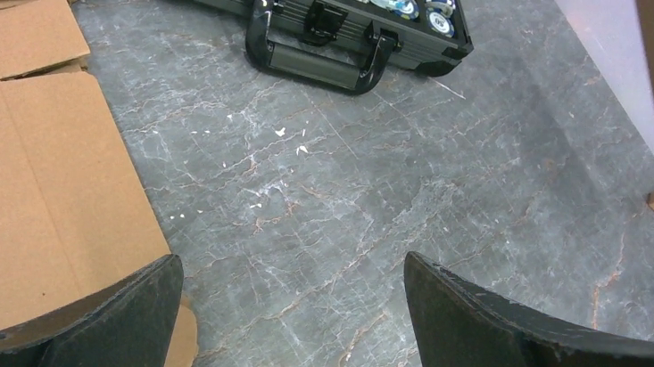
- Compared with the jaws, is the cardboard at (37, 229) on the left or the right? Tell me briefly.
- Left.
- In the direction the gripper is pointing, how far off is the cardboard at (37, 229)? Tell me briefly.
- 0.060 m from the fingertips.
